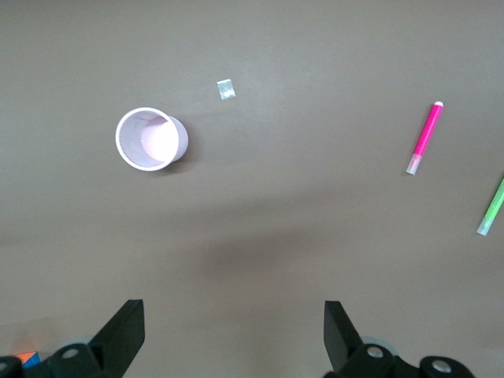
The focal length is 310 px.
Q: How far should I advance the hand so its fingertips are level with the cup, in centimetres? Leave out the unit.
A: 36.7
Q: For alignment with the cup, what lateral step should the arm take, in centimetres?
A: 16.6 to the left
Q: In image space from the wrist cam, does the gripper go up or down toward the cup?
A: up
